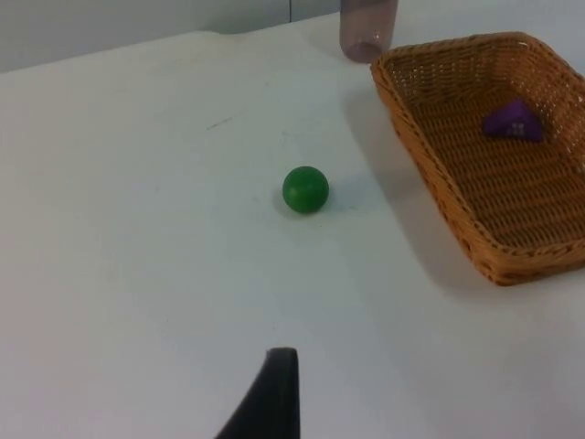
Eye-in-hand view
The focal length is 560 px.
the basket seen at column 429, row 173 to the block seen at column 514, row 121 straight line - 0.147 m
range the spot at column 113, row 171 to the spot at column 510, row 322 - 0.405 m
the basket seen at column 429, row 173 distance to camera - 0.500 m
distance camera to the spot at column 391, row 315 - 0.464 m
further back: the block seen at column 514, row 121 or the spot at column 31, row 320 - the block seen at column 514, row 121
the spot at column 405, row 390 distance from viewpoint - 0.420 m
